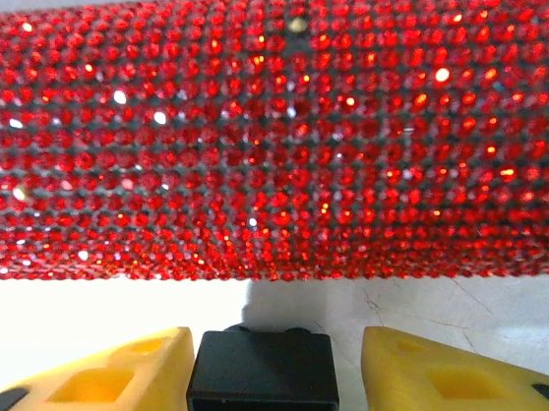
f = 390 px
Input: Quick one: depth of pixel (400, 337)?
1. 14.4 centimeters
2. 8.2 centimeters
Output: 2. 8.2 centimeters
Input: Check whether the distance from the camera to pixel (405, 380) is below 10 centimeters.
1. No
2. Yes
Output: 2. Yes
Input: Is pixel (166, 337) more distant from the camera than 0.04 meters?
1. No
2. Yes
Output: 2. Yes
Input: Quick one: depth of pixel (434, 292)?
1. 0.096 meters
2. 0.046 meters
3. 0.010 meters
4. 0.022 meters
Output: 1. 0.096 meters
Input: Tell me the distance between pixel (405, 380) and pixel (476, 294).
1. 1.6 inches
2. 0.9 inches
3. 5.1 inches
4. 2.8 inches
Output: 1. 1.6 inches
